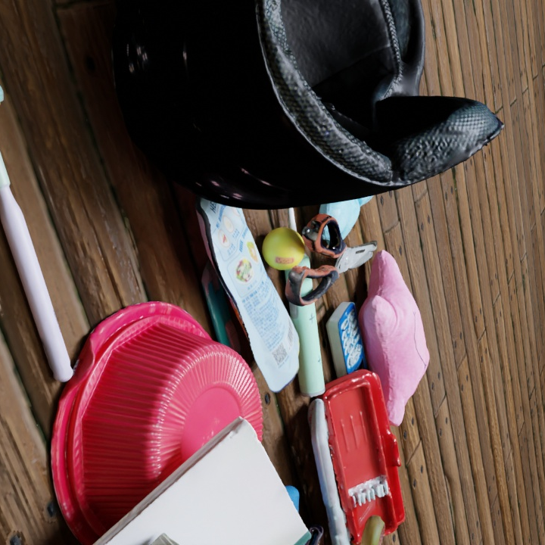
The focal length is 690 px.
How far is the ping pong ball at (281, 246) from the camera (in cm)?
65.1
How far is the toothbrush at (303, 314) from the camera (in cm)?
69.1
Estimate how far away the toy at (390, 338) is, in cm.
83.3
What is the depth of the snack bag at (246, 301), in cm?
59.3
